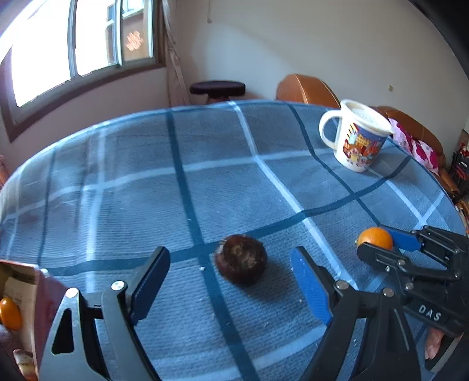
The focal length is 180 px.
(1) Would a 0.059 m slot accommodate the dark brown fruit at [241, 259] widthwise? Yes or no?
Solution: yes
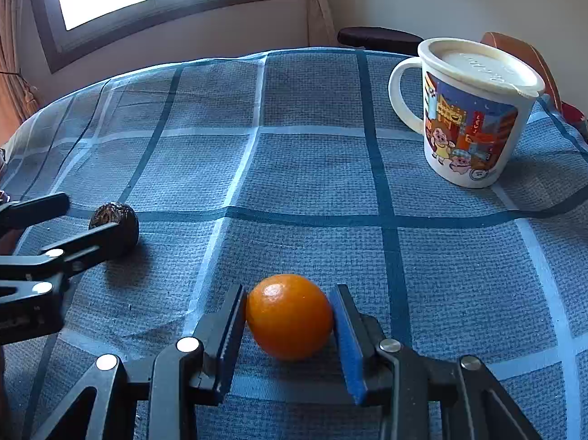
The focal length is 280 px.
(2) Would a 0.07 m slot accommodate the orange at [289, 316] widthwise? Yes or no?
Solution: yes
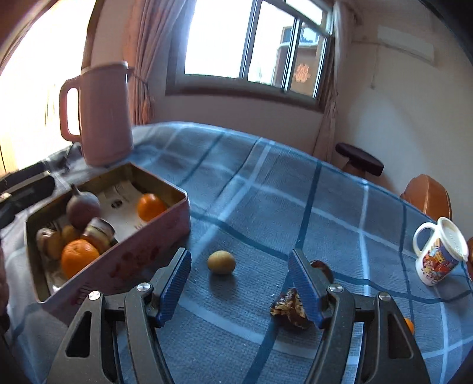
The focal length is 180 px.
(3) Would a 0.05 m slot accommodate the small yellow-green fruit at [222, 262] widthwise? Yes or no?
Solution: yes
